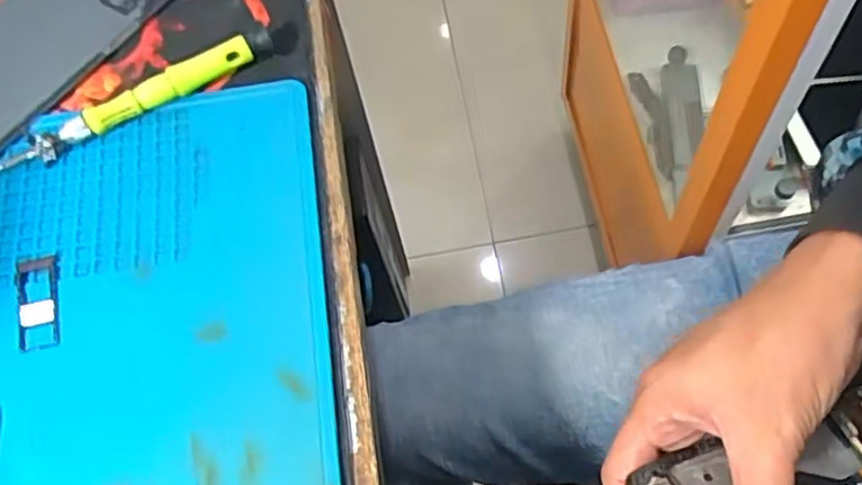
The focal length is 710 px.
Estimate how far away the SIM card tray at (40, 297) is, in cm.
27.8
